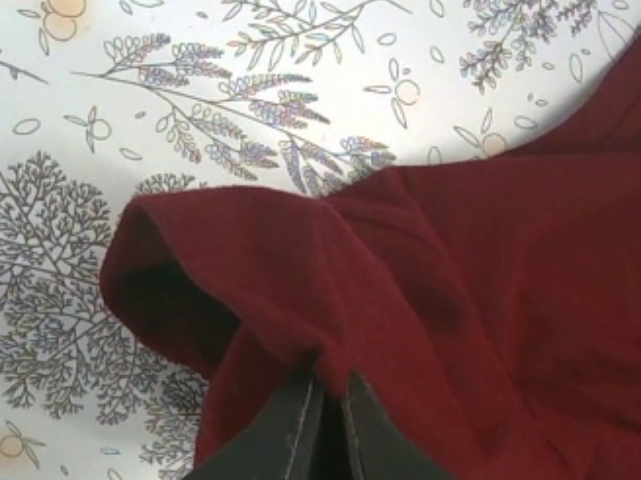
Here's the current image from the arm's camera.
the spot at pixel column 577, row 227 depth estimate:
0.253 m
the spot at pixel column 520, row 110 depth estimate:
0.265 m
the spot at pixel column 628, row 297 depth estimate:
0.265 m
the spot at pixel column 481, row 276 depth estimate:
0.246 m
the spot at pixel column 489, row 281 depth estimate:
0.246 m
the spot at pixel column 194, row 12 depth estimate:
0.230 m
